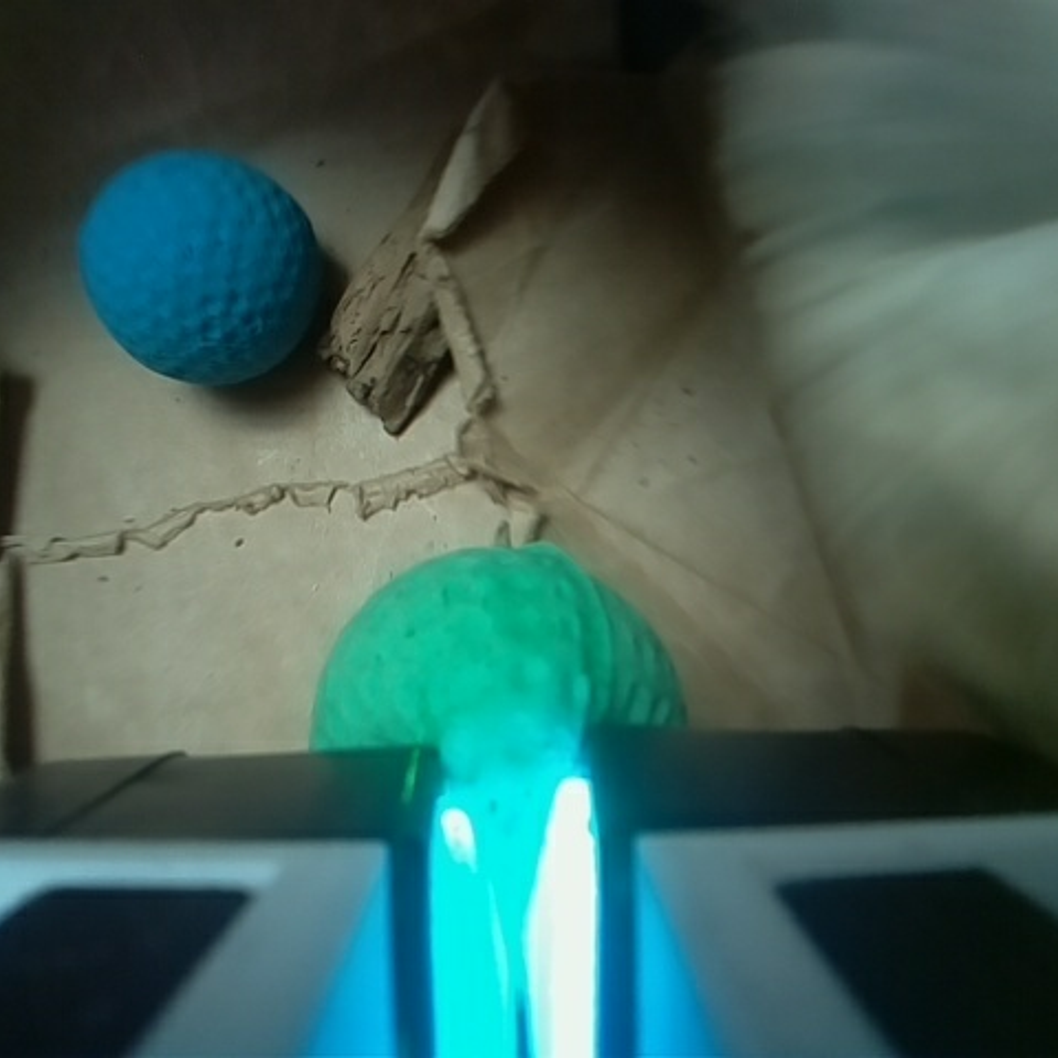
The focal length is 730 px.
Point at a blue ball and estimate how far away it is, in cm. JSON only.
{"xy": [199, 254], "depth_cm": 11.4}
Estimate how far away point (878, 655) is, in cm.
12.2
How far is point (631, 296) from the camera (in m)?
0.13
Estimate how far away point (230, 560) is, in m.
0.14
